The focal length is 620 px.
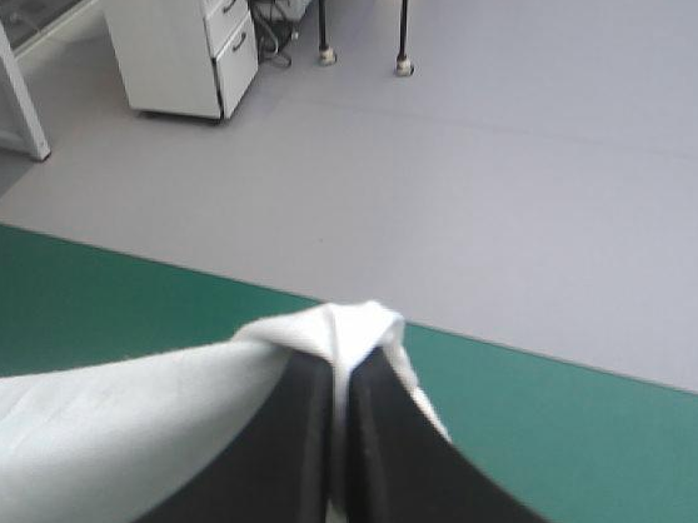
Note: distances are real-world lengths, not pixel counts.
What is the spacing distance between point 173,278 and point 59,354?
150 millimetres

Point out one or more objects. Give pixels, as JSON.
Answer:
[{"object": "white cabinet", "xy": [175, 28]}]

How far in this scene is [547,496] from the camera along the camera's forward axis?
574 mm

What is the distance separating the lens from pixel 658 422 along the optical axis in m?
0.621

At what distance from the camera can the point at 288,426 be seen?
87 mm

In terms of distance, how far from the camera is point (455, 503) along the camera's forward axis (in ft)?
0.229

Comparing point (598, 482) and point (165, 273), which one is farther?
point (165, 273)

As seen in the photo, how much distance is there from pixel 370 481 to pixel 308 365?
0.105 ft

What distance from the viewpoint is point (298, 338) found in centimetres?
11.5

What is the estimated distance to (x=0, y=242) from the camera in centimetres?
81.2

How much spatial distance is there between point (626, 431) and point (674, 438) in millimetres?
43

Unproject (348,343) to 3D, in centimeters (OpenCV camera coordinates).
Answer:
(0.0, 1.5, 11.1)

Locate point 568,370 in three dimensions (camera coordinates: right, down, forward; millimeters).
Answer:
(228, 113, 664)

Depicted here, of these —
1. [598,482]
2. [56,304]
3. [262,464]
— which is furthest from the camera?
[56,304]

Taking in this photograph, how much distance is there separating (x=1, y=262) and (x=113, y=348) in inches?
8.94

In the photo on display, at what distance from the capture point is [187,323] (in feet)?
2.331

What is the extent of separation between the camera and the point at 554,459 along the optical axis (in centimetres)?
59.7

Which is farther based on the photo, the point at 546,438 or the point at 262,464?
the point at 546,438
